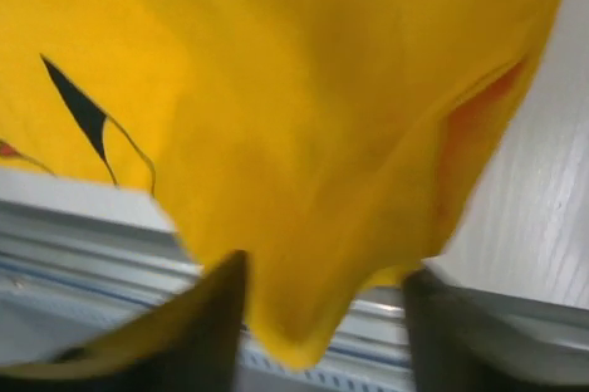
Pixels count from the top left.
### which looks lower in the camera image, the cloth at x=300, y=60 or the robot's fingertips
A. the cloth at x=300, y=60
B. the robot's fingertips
B. the robot's fingertips

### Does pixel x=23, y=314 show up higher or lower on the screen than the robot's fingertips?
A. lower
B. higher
A. lower

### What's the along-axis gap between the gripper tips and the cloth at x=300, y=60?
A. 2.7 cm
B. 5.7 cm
B. 5.7 cm

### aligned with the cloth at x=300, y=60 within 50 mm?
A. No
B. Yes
B. Yes

